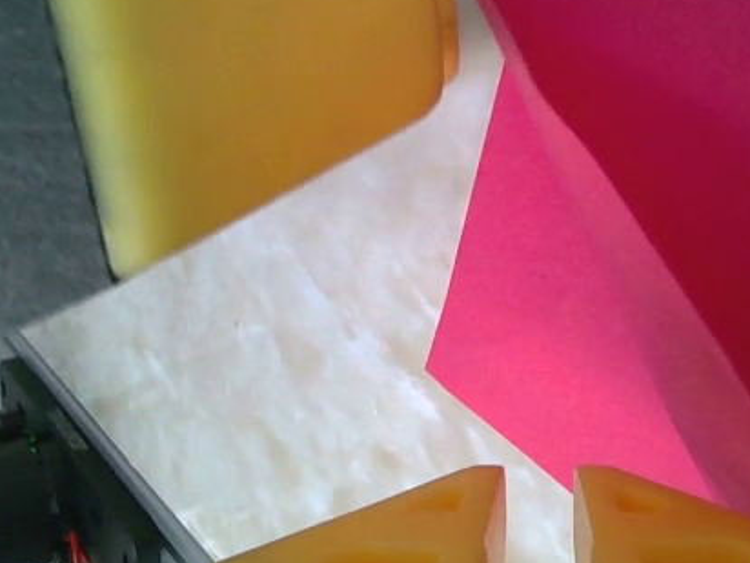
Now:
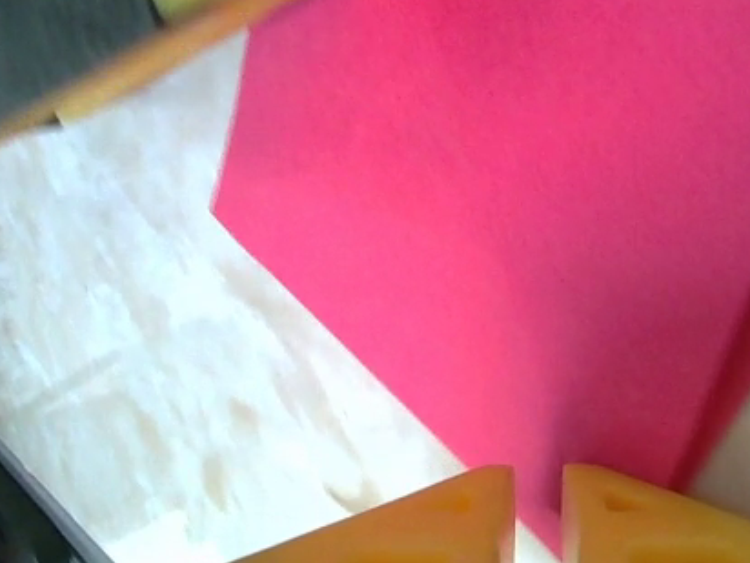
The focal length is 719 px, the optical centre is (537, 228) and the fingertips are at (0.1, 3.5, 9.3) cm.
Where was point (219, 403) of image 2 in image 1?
[362, 446]
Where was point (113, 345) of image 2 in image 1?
[256, 375]
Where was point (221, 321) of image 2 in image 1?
[378, 380]
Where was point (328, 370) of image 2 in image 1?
[483, 445]
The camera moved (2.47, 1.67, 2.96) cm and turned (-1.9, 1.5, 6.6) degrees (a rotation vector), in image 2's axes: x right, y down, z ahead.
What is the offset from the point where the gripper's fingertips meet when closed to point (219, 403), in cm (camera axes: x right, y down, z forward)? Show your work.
In image 1: (362, 446)
Lens distortion: small
Corrected for the turn = (362, 446) rotated by (1.9, -1.5, -6.6) degrees = (369, 441)
Shift in x = 369 - 219 = 150 px
Pixels from centre = 369 - 537 = -168 px
Depth = (focal length · move right - pixels from centre · move ahead) / shift = (719 · 2.47 - (-168) · 2.96) / 150 = (1775.93 - (-497.28)) / 150 = 2273.21 / 150 = 15.2 cm
Right of the camera = (x - centre x) · depth / focal length = (219 - 537) · 15.2 / 719 = -6.7 cm
Down from the camera = (y - centre y) · depth / focal length = (403 - 228) · 15.2 / 719 = 3.7 cm
From the fingertips = (right, down, depth) - fingertips = (-6.7, 3.7, 15.2) - (0.1, 3.5, 9.3) = (-6.8, 0.2, 5.9) cm
If I closed now, would that point be between the fingertips? no
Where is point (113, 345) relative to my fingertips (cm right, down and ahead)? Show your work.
In image 1: (256, 375)
Lens distortion: small
Corrected for the turn = (256, 375) rotated by (1.9, -1.5, -6.6) degrees = (254, 384)
Shift in x = 254 - 113 = 141 px
Pixels from centre = 254 - 537 = -283 px
Depth = (focal length · move right - pixels from centre · move ahead) / shift = (719 · 2.47 - (-283) · 2.96) / 141 = (1775.93 - (-837.68)) / 141 = 2613.61 / 141 = 18.5 cm
Right of the camera = (x - centre x) · depth / focal length = (113 - 537) · 18.5 / 719 = -10.9 cm
Down from the camera = (y - centre y) · depth / focal length = (345 - 228) · 18.5 / 719 = 3.0 cm
From the fingertips = (right, down, depth) - fingertips = (-10.9, 3.0, 18.5) - (0.1, 3.5, 9.3) = (-11.0, -0.5, 9.2) cm
If I closed now, would that point be between the fingertips? no
